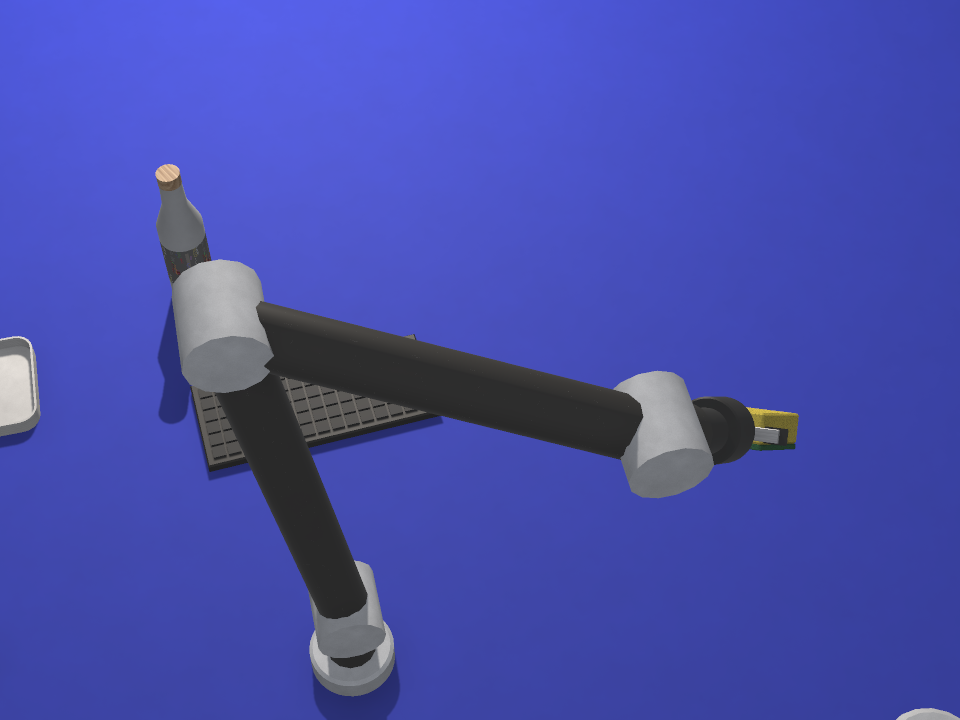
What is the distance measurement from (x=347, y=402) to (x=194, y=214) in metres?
0.311

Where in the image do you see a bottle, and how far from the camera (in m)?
[179,225], 1.940 m

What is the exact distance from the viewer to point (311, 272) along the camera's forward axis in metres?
2.099

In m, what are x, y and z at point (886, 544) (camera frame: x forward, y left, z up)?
(1.845, -0.493, -0.224)

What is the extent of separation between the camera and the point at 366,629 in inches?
63.68

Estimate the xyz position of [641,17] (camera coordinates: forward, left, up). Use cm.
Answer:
(241.1, -25.6, 54.3)

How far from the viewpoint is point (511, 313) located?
205.6 centimetres

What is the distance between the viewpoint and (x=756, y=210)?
2.168 meters

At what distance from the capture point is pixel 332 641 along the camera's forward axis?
1.622 meters

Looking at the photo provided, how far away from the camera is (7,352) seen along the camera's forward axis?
6.602 ft

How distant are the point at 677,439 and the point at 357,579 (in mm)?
486

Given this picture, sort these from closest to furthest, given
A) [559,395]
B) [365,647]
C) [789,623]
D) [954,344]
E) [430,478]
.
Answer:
[559,395]
[365,647]
[789,623]
[430,478]
[954,344]

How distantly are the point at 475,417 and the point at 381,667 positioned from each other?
1.865ft

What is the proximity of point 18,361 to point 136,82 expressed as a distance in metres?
0.538

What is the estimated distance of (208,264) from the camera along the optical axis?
122.0 centimetres

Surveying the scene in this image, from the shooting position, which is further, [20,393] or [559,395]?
[20,393]

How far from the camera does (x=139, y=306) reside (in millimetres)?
2063

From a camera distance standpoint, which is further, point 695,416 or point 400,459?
point 400,459
